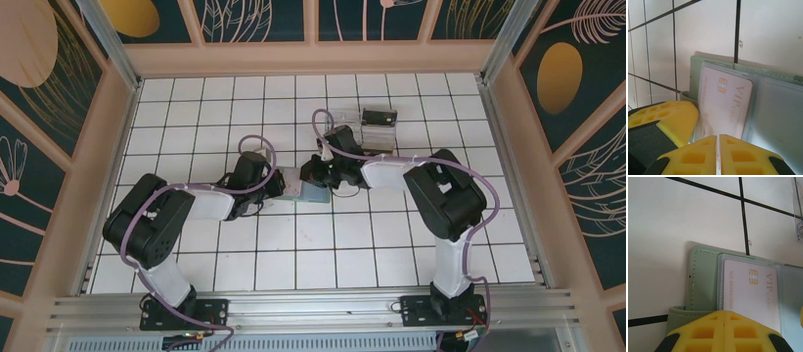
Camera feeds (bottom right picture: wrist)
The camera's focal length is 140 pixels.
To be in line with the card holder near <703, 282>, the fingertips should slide 0.6 in to the left.
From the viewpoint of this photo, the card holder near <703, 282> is 4.0 in away.
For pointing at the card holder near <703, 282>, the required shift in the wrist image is up.
